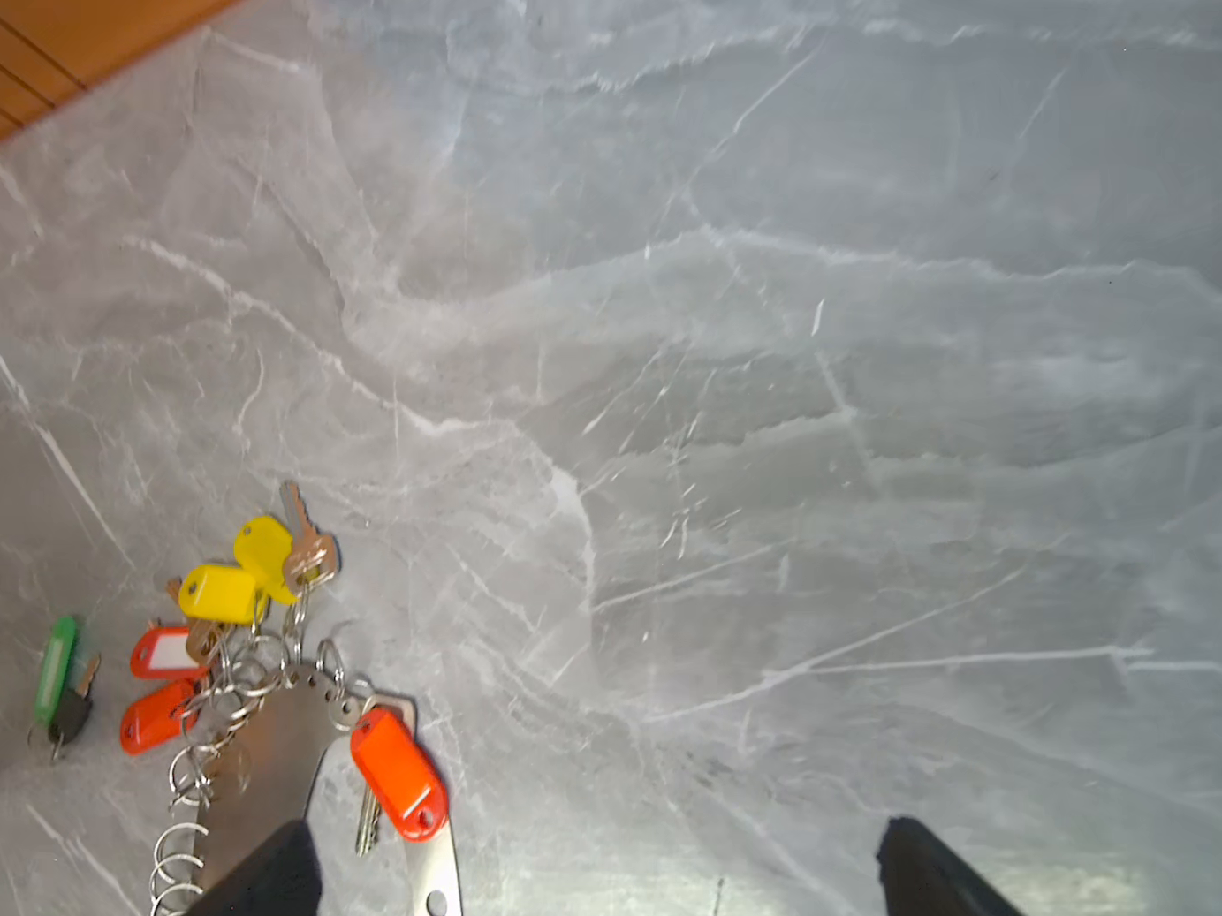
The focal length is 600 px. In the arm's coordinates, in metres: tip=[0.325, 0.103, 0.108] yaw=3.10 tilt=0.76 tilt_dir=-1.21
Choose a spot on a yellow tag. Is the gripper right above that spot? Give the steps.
Yellow tag: at (261, 542)
Going straight down, the gripper lands at: (706, 749)
Gap right in the image ≈ -0.192 m
Gap up in the image ≈ 0.073 m
Image right, in the arm's axes = (cos(yaw), sin(yaw)) = (cos(3.10), sin(3.10)) = (-0.999, 0.042)
Image up, in the arm's axes = (-sin(yaw), cos(yaw)) = (-0.042, -0.999)
Move = gap right · image right + gap up · image up = -0.192 · (-0.999, 0.042) + 0.073 · (-0.042, -0.999) = (0.189, -0.081) m
Target = tip + move = (0.325, 0.103) + (0.189, -0.081) = (0.514, 0.022) m
Distance to move = √(0.189² + (-0.081)²) = 0.206 m
Lined up (within 0.02 m)? 0.206 ≥ 0.02, so no
